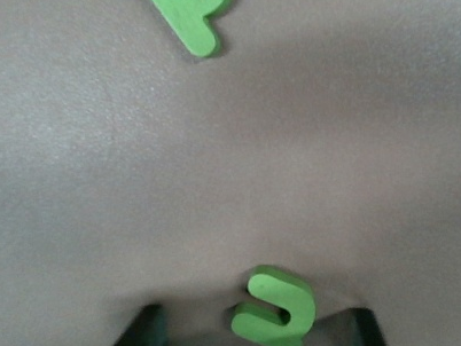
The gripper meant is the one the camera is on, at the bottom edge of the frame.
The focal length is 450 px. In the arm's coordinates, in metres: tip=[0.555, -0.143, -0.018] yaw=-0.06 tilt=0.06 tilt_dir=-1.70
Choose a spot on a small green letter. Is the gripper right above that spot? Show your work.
Small green letter: at (186, 13)
Going straight down, the gripper lands at: (257, 340)
Offset right in the image ≈ -0.016 m
Offset up in the image ≈ 0.112 m
Image right, in the arm's axes = (cos(yaw), sin(yaw)) = (cos(-0.06), sin(-0.06)) = (0.998, -0.060)
Image up, in the arm's axes = (-sin(yaw), cos(yaw)) = (0.060, 0.998)
Move = offset right × image right + offset up × image up = -0.016 × (0.998, -0.060) + 0.112 × (0.060, 0.998) = (-0.009, 0.113) m
New position = tip + move = (0.555, -0.143) + (-0.009, 0.113) = (0.546, -0.030) m
Distance to move = √((-0.009)² + 0.113²) = 0.113 m
Lined up (within 0.02 m)? 0.113 ≥ 0.02, so no
